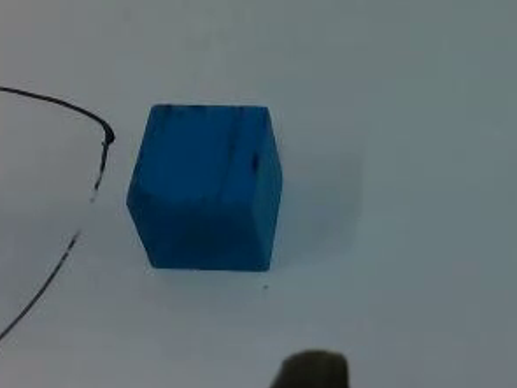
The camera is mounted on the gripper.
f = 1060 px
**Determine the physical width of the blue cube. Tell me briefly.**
The width of the blue cube is 6.6cm.

